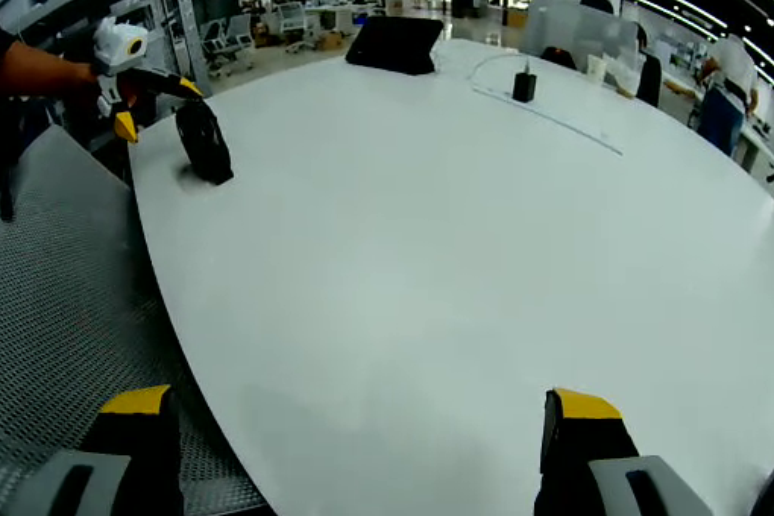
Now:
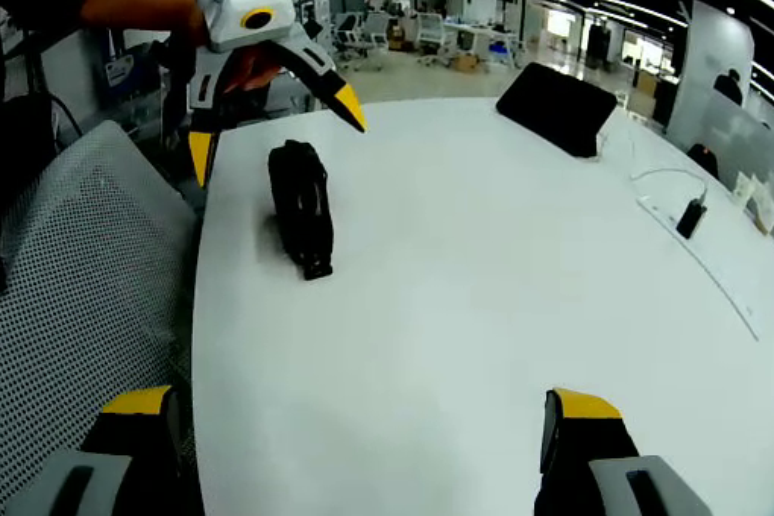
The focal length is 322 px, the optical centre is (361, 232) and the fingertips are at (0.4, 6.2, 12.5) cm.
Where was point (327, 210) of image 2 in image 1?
[222, 138]
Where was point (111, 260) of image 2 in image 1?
[77, 210]
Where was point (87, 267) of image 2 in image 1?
[61, 216]
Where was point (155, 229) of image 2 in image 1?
[104, 194]
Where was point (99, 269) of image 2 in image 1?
[70, 217]
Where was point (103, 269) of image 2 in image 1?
[73, 217]
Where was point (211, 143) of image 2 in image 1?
[133, 120]
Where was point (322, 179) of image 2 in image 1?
[214, 118]
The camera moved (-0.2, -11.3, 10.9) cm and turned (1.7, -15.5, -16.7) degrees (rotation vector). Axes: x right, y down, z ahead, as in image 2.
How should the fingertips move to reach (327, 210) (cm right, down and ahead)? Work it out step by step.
Match in image 1: (222, 138)
Lens distortion: too large to triangulate
Depth by eye ~ 26.0 cm
Right of the camera = (x - centre x) * depth / focal length = (327 - 361) * 26.0 / 322 = -2.7 cm
Down from the camera = (y - centre y) * depth / focal length = (210 - 232) * 26.0 / 322 = -1.8 cm
Offset = (right, down, depth) - fingertips = (-2.7, -1.8, 26.0) - (0.4, 6.2, 12.5) = (-3.1, -8.0, 13.5) cm
Would the fingertips close on that exact spot? no
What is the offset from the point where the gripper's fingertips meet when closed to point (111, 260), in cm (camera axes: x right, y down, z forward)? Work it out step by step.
Match in image 1: (77, 210)
Lens distortion: too large to triangulate
Depth by eye ~ 20.0 cm
Right of the camera ~ -19.9 cm
Down from the camera ~ 2.2 cm
Offset = (right, down, depth) - fingertips = (-19.9, 2.2, 20.0) - (0.4, 6.2, 12.5) = (-20.3, -4.0, 7.5) cm
Would the fingertips close on that exact spot? no
